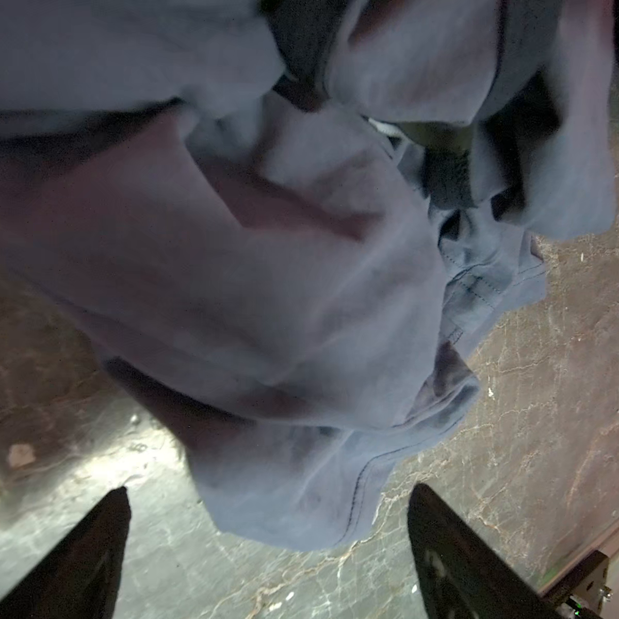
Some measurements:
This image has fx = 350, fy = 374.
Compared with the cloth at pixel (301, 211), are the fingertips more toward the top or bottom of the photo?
The fingertips are nearer the bottom of the photo than the cloth at pixel (301, 211).
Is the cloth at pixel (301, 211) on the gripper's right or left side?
Easy: right.
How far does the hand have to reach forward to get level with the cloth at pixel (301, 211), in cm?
The cloth at pixel (301, 211): 3.8 centimetres.
